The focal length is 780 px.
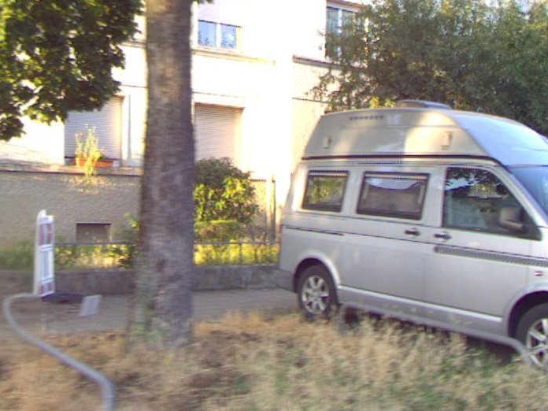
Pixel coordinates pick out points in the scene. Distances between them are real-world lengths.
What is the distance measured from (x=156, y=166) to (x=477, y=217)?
10.4ft

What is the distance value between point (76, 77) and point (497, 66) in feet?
29.1

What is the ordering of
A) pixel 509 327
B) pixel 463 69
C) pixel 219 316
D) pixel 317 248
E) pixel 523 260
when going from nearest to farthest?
pixel 509 327 → pixel 523 260 → pixel 219 316 → pixel 317 248 → pixel 463 69

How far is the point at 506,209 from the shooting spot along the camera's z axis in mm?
7296

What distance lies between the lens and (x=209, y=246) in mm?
13881

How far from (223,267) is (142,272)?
5.61 m

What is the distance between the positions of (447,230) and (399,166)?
983 millimetres

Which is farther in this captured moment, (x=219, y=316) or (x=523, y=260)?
(x=219, y=316)

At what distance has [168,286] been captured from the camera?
21.3ft

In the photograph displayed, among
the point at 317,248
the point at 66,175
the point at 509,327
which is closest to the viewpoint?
the point at 509,327

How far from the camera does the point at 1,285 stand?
330 inches

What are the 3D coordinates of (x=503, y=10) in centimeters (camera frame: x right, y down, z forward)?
(509, -423, 1842)

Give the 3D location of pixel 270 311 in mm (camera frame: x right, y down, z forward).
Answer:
(-62, 1130, 8728)

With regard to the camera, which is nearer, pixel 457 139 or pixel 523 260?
pixel 523 260

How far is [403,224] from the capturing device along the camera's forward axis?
27.2 feet

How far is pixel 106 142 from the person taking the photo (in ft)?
60.5

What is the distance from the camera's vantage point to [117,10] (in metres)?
12.4

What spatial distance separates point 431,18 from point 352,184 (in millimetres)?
9870

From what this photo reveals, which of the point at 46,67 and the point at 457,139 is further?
the point at 46,67

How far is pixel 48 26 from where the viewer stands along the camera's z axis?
11875mm

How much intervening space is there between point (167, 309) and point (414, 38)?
11.5m

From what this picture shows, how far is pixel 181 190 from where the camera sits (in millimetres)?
6547

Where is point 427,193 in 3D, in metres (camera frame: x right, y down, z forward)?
(1.51, -0.13, 8.19)
